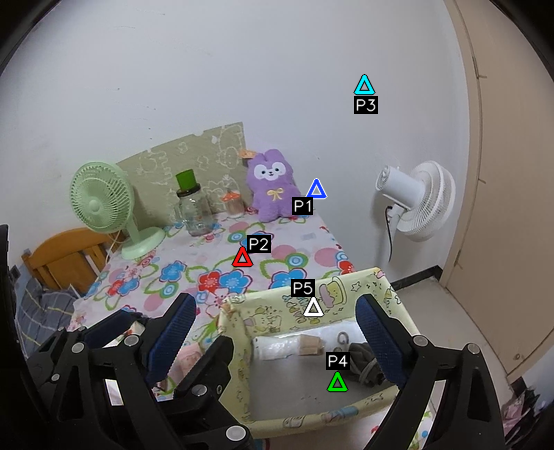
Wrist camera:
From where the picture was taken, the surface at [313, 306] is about 0.250 m away.
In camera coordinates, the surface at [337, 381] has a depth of 0.207 m.
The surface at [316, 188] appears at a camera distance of 0.722 m.
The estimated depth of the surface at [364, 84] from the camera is 0.542 m.
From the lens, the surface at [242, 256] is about 0.472 m away.
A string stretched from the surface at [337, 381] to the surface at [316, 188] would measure 0.623 m.
